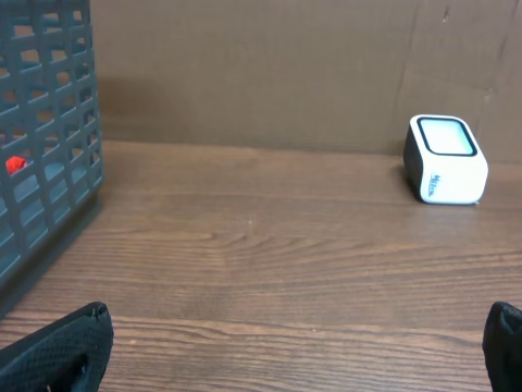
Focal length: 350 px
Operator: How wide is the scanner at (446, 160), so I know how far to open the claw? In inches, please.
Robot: It's about 4.3 in across.
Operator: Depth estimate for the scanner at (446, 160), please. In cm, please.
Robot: It's roughly 45.8 cm from the lens.
